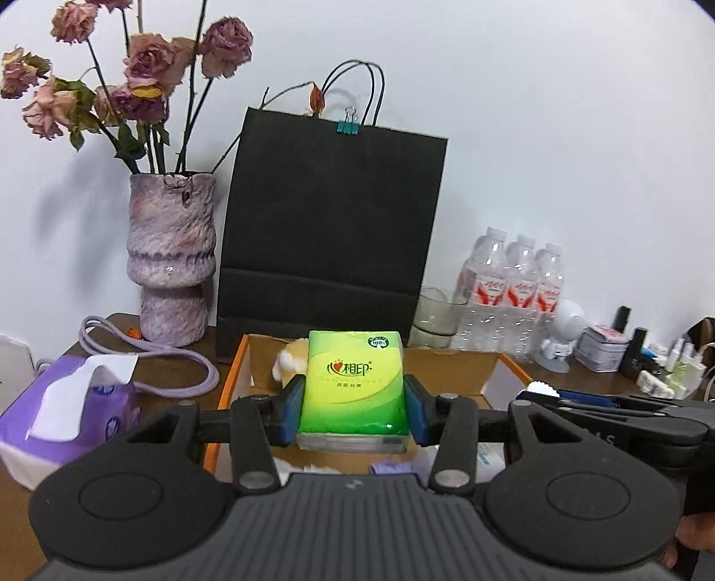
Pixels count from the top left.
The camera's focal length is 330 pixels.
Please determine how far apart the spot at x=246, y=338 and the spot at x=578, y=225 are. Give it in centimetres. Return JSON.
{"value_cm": 61.7}
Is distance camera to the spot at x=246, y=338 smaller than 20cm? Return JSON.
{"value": false}
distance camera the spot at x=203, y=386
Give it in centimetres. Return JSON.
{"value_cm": 35.8}
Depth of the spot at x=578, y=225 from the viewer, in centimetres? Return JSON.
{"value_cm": 53.7}
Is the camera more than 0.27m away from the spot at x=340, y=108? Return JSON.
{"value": true}
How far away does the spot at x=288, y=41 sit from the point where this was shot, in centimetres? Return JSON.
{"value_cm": 39.5}
